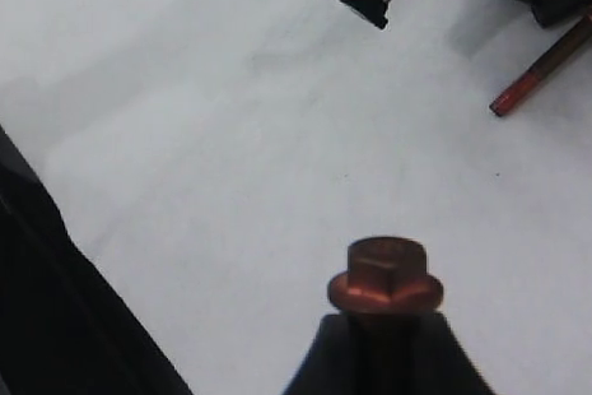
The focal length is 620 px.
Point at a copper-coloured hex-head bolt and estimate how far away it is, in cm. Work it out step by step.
Position in the image: (387, 280)
Opposite edges: (385, 237), (385, 312)
Size in the image = 312 - 237 = 75 px
Physical size ≈ 1.3 cm
Depth = focal length * physical size / size in the image = 620 * 1.3 / 75 = 10.7 cm
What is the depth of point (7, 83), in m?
0.454
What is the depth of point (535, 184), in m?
0.302
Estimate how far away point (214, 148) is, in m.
0.373
